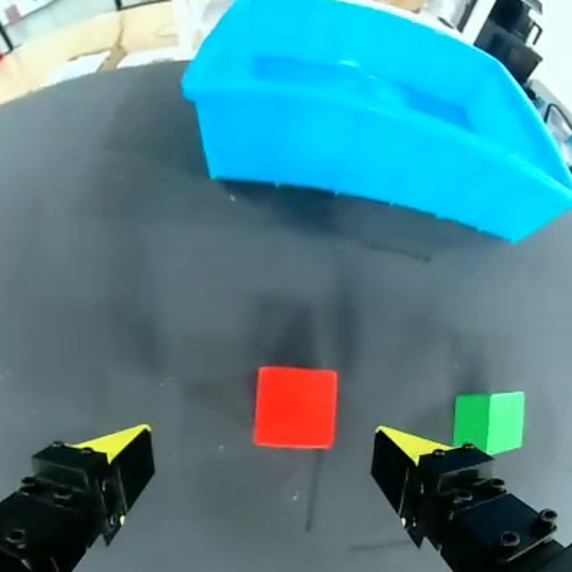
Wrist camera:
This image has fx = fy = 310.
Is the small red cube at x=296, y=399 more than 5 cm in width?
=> Nope
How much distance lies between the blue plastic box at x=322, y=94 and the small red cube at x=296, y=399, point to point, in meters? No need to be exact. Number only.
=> 0.12
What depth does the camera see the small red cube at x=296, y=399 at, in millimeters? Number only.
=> 109
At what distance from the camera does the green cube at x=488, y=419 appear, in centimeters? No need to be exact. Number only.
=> 11
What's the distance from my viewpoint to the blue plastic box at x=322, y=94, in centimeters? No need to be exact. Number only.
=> 9
